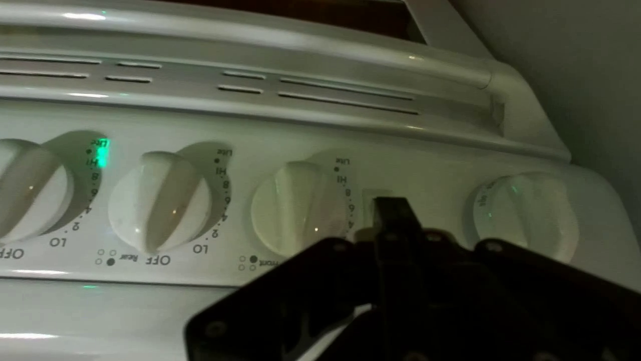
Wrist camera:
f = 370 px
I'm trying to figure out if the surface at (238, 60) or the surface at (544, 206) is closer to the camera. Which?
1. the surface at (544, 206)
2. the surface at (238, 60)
1

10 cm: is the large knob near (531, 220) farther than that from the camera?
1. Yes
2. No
1

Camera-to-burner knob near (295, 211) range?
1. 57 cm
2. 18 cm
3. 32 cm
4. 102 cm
2

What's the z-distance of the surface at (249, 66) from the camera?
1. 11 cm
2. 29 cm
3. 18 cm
2

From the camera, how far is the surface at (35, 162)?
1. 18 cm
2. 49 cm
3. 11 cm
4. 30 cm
1

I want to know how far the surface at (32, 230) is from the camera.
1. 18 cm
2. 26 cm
1

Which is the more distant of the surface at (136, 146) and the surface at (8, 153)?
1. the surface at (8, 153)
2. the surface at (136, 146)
2

